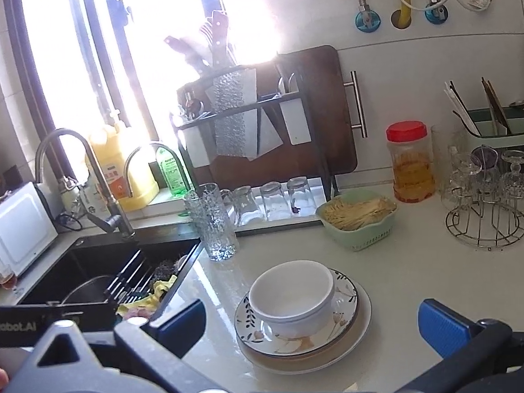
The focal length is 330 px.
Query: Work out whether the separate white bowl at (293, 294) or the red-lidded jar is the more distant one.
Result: The red-lidded jar
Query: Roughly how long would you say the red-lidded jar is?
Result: 18.4 centimeters
